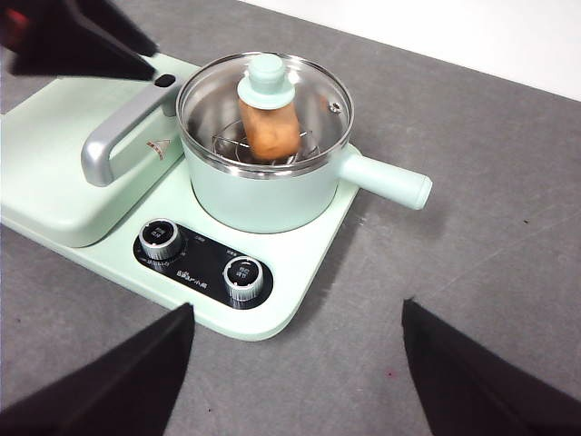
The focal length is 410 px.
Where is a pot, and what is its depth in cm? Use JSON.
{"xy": [252, 195], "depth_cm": 34.5}
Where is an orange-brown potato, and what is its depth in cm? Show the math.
Position in the image: (273, 131)
Edge pixels: (245, 132), (298, 121)
Apparent span = √((298 - 245)² + (132 - 121)²) = 54 px
Physical span ≈ 5.0 cm
Distance = focal length · physical span / apparent span = 410 · 5.0 / 54 = 38.0 cm
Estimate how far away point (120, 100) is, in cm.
43.9
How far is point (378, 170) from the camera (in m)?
0.365
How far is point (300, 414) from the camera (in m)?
0.348
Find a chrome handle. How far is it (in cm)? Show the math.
Position in the image: (162, 91)
Edge pixels: (85, 174), (176, 79)
Apparent span = √((176 - 85)² + (174 - 79)²) = 132 px
Physical span ≈ 12.8 cm
Distance = focal length · physical span / apparent span = 410 · 12.8 / 132 = 39.8 cm
